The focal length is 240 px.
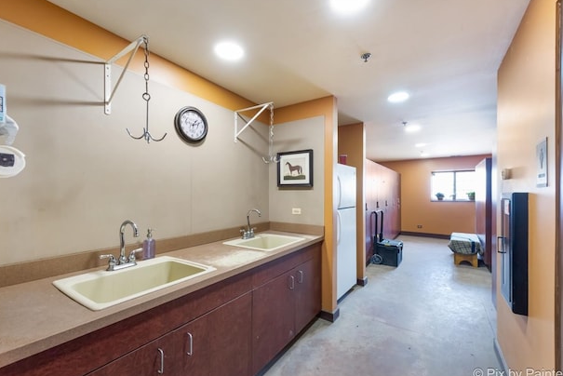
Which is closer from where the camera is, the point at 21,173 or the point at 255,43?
the point at 21,173

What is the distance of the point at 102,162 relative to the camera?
1.61m

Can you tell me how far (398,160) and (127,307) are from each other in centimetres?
842

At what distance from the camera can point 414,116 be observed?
3417 mm

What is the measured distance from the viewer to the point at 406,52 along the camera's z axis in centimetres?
187

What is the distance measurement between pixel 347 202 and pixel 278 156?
1061 millimetres

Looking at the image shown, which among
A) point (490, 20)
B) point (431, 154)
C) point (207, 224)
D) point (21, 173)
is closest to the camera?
point (21, 173)

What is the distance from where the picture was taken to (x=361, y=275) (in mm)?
3637

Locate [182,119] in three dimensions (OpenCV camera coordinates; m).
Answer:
(-0.84, -0.58, 2.08)

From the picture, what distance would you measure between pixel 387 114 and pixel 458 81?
3.25ft

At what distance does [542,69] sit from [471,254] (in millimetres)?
4538

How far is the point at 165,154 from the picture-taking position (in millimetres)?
1967

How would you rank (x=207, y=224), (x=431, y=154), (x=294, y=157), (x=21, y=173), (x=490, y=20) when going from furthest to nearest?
(x=431, y=154) → (x=294, y=157) → (x=207, y=224) → (x=490, y=20) → (x=21, y=173)

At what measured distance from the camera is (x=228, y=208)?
252cm

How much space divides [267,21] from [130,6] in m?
0.81

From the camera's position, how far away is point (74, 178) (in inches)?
58.3

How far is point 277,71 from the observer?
217 cm

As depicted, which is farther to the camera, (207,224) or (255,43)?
(207,224)

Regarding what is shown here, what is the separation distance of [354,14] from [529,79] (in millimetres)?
1062

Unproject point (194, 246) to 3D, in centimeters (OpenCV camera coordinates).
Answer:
(-77, 52, 216)

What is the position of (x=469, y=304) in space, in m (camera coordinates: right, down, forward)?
(2.40, 1.49, 3.04)

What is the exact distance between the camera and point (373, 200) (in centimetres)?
491

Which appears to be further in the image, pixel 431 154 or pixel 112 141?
pixel 431 154
